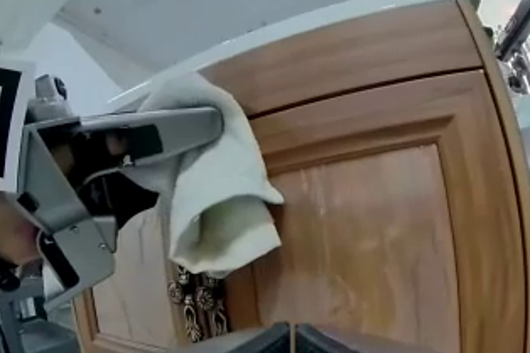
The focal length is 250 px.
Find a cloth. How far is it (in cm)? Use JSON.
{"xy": [216, 190], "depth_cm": 17.5}
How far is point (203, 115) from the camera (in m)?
0.177
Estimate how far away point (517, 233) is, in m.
0.152
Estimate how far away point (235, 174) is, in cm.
18.5
